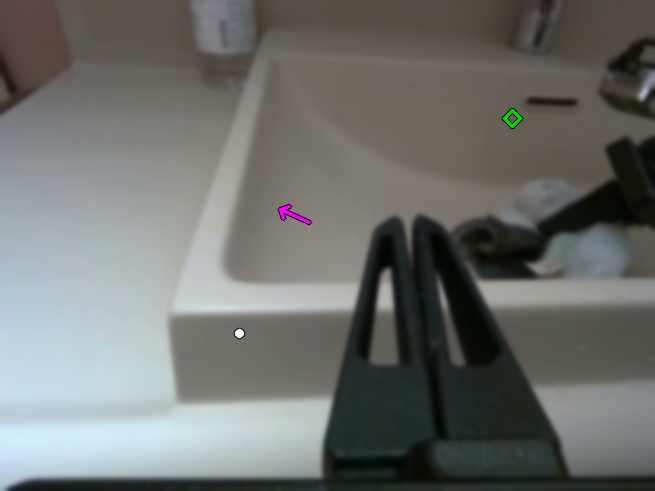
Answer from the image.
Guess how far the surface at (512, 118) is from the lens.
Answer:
47.3 cm
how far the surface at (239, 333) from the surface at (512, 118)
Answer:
41.4 cm
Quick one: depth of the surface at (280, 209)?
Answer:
30.7 cm
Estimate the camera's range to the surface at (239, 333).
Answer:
18.1 cm
